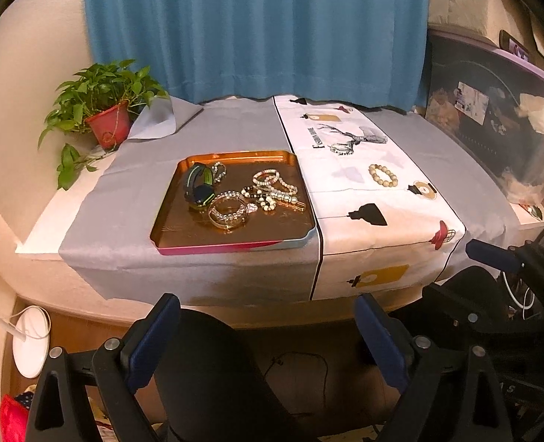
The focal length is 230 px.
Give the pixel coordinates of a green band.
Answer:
[196,187]

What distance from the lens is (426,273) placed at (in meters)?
0.419

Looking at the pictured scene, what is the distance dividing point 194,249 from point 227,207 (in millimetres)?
103

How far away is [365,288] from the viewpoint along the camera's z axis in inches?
17.10

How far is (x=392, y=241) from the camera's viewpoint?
1.108ft

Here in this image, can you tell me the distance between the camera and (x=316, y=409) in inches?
20.89

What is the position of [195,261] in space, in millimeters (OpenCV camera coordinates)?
(-114, 60, 326)

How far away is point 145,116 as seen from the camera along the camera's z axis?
0.611 metres

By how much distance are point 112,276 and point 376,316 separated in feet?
1.485

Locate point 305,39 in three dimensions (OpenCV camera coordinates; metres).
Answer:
(0.118, -0.633, 0.605)

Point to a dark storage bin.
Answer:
(498, 134)

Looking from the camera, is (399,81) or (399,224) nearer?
(399,224)

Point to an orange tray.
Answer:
(171, 216)

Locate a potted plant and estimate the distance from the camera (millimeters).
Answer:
[107,122], 508 millimeters

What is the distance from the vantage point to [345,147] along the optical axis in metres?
0.533

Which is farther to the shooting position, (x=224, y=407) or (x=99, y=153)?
(x=99, y=153)

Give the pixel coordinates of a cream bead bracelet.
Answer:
[382, 175]

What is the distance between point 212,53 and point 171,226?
0.663 meters

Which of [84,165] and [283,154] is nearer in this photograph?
[283,154]

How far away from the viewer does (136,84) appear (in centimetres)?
46.1

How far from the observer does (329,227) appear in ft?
1.138

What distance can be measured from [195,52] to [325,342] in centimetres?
109.5
